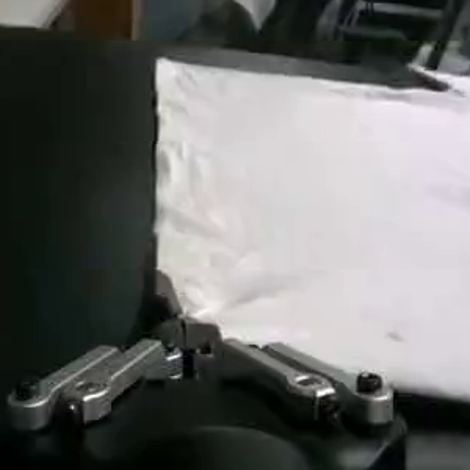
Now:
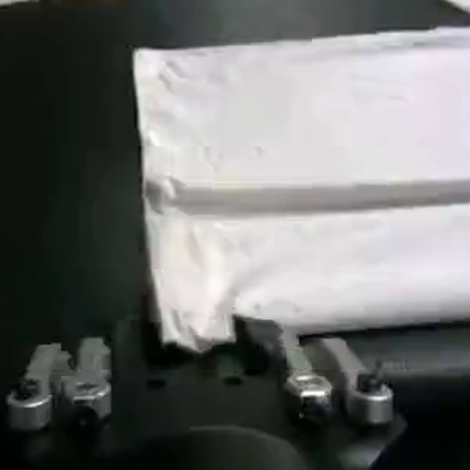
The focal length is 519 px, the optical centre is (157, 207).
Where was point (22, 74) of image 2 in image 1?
[29, 97]
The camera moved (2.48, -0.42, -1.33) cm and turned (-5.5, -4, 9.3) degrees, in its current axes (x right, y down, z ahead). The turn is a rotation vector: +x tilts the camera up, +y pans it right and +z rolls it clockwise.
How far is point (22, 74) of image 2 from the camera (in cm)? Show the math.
In image 1: (29, 97)
Lens distortion: small
With the camera's turn undone = (29, 97) rotated by (5.5, 4, -9.3) degrees = (44, 66)
Disparity in x = 44 - 22 = 22 px
Pixels from centre = 44 - 157 = -113 px
Depth = (focal length × move right - pixels from centre × move ahead) / disparity = (519 × 2.48 - (-113) × (-1.33)) / 22 = (1287.12 - 150.29) / 22 = 1136.83 / 22 = 51.7 cm
